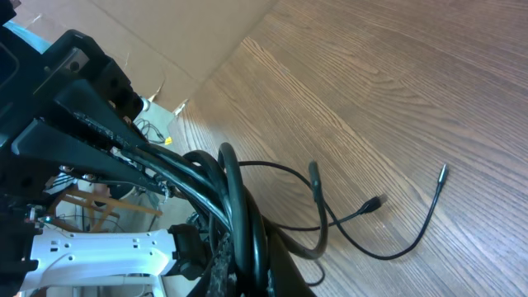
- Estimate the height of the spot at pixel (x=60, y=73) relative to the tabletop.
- 45.8cm.
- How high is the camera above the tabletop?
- 48.8cm.
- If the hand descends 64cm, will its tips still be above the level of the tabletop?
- No.
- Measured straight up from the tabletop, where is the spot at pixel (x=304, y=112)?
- 0.0cm.
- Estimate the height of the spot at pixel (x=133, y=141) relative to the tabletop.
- 42.0cm.
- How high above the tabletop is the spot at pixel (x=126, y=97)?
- 41.2cm.
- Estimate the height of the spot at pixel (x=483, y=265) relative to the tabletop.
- 0.0cm.
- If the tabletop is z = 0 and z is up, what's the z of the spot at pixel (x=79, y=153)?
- 43.8cm.
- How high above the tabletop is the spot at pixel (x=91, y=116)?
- 43.9cm.
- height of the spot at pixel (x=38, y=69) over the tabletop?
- 46.6cm.
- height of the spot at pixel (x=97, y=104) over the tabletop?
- 43.9cm.
